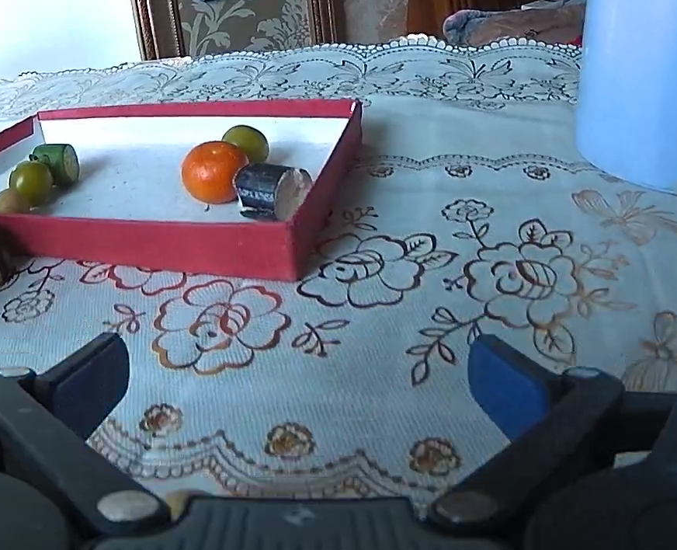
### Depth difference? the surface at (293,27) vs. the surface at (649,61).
Around 77.6 cm.

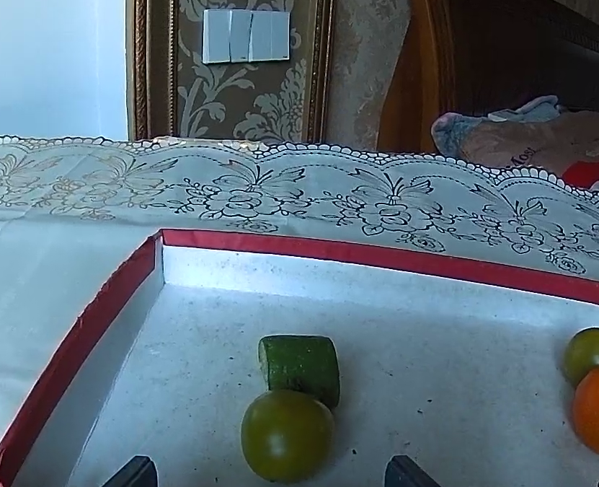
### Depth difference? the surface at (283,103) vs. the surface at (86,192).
Around 53.7 cm.

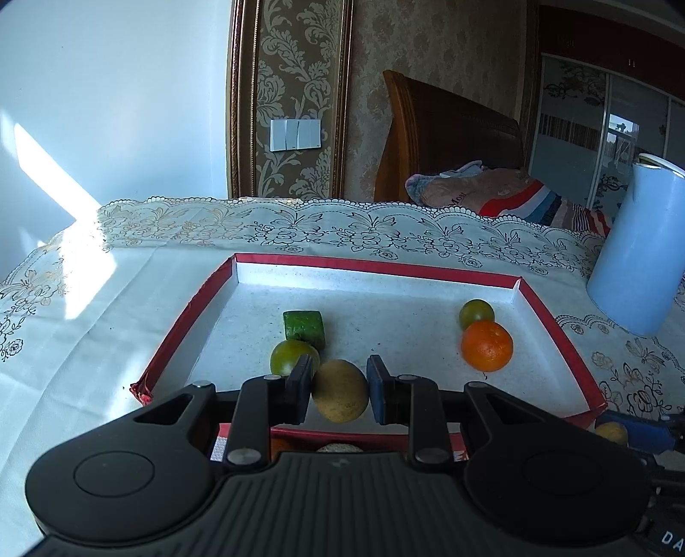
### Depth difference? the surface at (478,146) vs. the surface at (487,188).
Around 32.2 cm.

